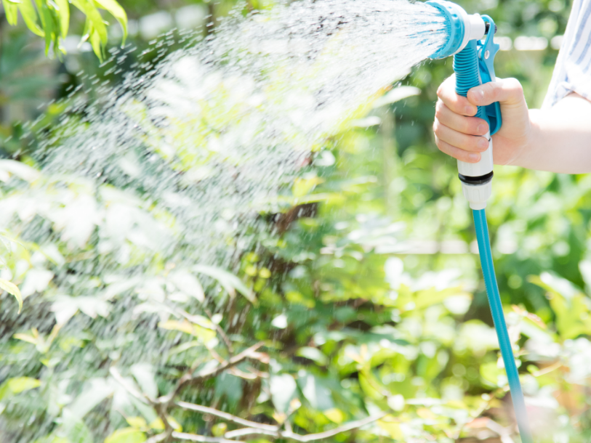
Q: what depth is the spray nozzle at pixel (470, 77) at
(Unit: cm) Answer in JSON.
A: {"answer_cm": 94.4}
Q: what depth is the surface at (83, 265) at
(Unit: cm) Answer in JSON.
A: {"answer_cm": 136.3}
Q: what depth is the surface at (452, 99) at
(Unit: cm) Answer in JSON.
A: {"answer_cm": 96.2}
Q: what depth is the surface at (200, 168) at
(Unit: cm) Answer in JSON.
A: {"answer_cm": 140.2}
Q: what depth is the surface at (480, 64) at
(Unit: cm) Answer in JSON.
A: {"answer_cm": 95.5}
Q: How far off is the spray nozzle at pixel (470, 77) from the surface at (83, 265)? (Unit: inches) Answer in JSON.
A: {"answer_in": 28.1}
